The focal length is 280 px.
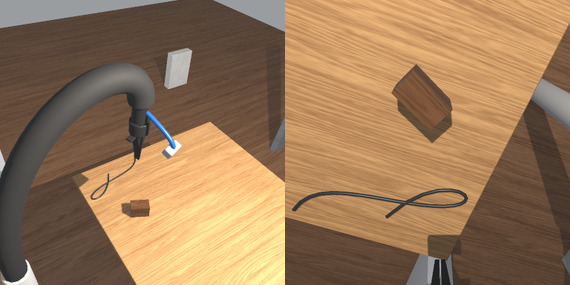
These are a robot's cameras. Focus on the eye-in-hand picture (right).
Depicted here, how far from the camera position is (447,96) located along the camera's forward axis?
411mm

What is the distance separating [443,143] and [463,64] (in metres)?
0.124

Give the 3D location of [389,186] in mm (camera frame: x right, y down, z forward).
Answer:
(-65, 75, 477)

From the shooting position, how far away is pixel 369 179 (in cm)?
47.2

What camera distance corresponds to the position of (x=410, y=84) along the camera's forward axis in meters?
0.351

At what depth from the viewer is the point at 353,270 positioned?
72.87 inches

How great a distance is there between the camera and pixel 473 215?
1.654m

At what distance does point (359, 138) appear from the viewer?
1.450 ft

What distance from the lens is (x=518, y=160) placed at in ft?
4.914

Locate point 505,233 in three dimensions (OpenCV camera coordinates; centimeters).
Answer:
(47.9, 56.2, 170.4)

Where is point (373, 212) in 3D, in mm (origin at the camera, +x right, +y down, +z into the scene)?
(-97, 126, 500)

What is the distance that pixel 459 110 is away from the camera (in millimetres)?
420

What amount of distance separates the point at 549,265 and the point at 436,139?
1774 millimetres

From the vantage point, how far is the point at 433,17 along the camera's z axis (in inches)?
14.52
